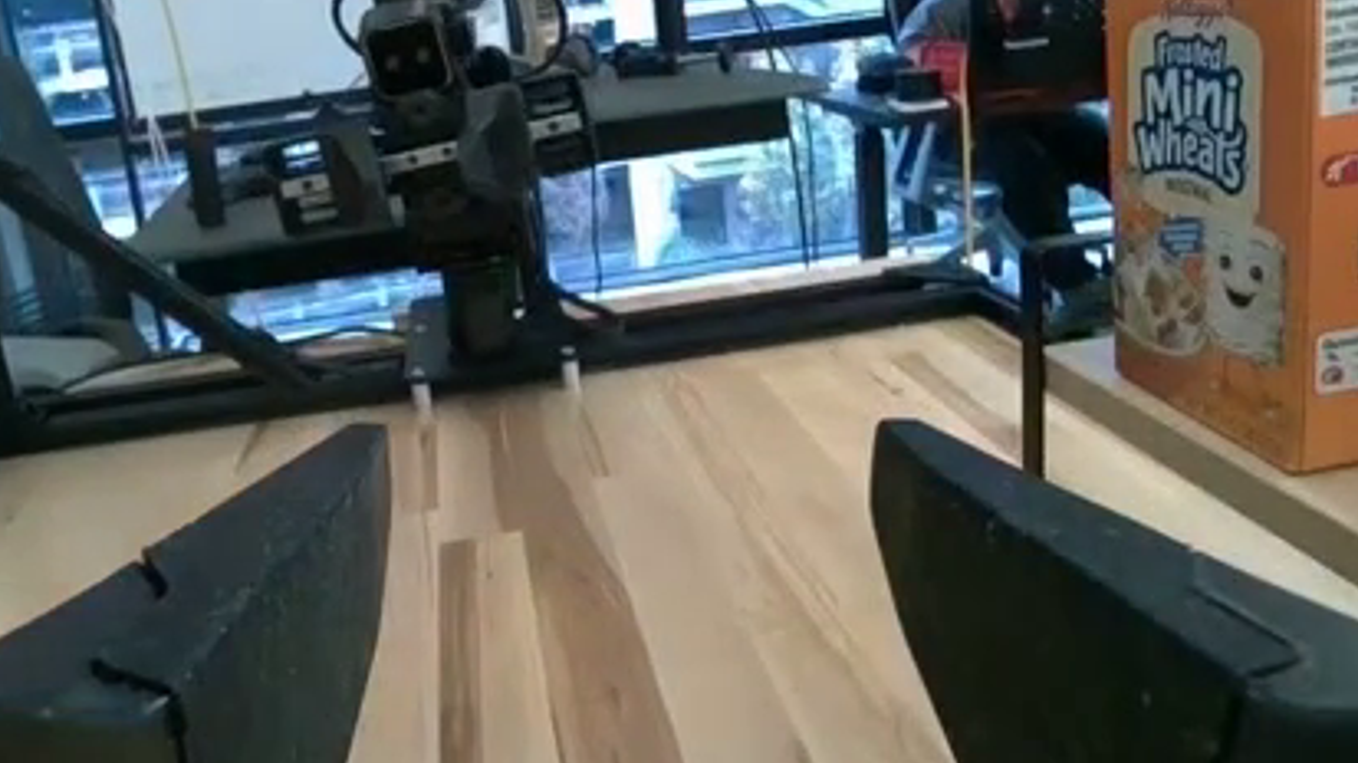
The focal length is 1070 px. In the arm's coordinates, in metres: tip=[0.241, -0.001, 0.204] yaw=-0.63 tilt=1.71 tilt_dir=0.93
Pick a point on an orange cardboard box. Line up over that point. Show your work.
Orange cardboard box: pixel (1307, 11)
Spot straight below the gripper: below the picture
Offset right in the picture ≈ 0.144 m
Offset up in the picture ≈ 0.113 m
Picture right, in the arm's axes = (cos(yaw), sin(yaw)) = (cos(-0.63), sin(-0.63)) = (0.808, -0.589)
Picture up, in the arm's axes = (-sin(yaw), cos(yaw)) = (0.589, 0.808)
Move = offset right * picture right + offset up * picture up = 0.144 * (0.808, -0.589) + 0.113 * (0.589, 0.808) = (0.183, 0.006) m
Target = tip + move = (0.241, -0.001) + (0.183, 0.006) = (0.424, 0.005) m
Length of the move = sqrt(0.183^2 + 0.006^2) = 0.183 m
Lined up already (within 0.02 m)? 0.183 >= 0.02, so no
